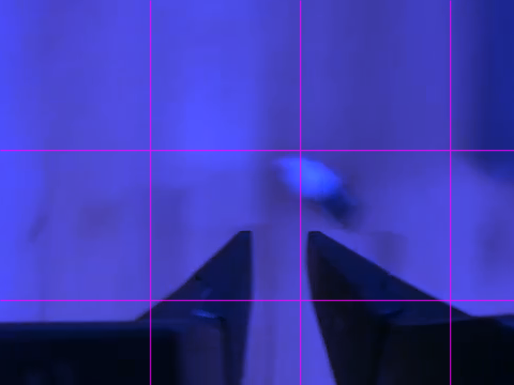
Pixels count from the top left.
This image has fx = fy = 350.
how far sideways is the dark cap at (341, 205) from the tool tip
4.1 cm to the right.

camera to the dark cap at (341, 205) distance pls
About 20.6 cm.

